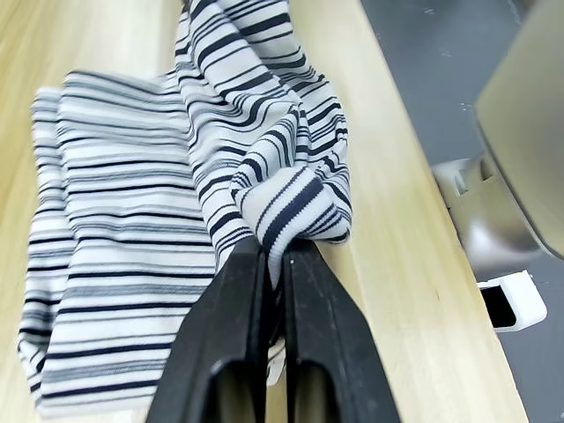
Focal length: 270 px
Question: Can you tell how far the surface at column 103, row 174 is from the camera? Round it. Answer in a sentence.
Answer: The estimated depth of the surface at column 103, row 174 from the camera is 0.16 m.

Question: Give the depth of the surface at column 137, row 24 relative to the camera. Round it. Answer in a sentence.
Answer: Seen from the camera, the surface at column 137, row 24 lies at a depth of 0.25 m.

Question: What's the camera's distance to the surface at column 75, row 229? Round it. Answer in a sentence.
Answer: From the lens, the surface at column 75, row 229 is about 0.14 m away.

Question: The surface at column 33, row 300 vs the surface at column 26, row 172, which is nearer the lens? Answer in a sentence.
Answer: Comparing the surface at column 33, row 300 with the surface at column 26, row 172, the nearer to the camera is the surface at column 33, row 300.

Question: What's the z-distance of the surface at column 245, row 125 from the camera? Round it. Answer in a sentence.
Answer: Looking through the camera, the surface at column 245, row 125 is about 0.17 m away.

Question: What's the range from the camera to the surface at column 85, row 317? Round it. Answer in a sentence.
Answer: Along the camera's viewing axis, the surface at column 85, row 317 is 0.13 m out.

